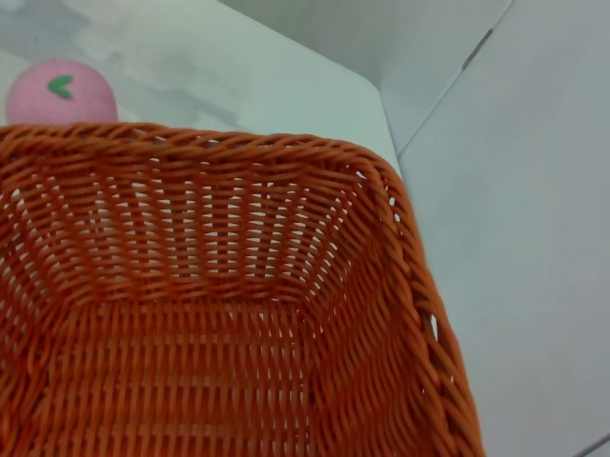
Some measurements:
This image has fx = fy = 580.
> Between the spot at pixel (472, 138) and the spot at pixel (179, 242), which is further from where the shot was taken?
I think the spot at pixel (472, 138).
> Find an orange basket. Give the pixel, then the depth in millimetres. Answer 'can't see it' if you can't see it.
(191, 314), 351 millimeters
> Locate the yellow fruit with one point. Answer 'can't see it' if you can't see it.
can't see it
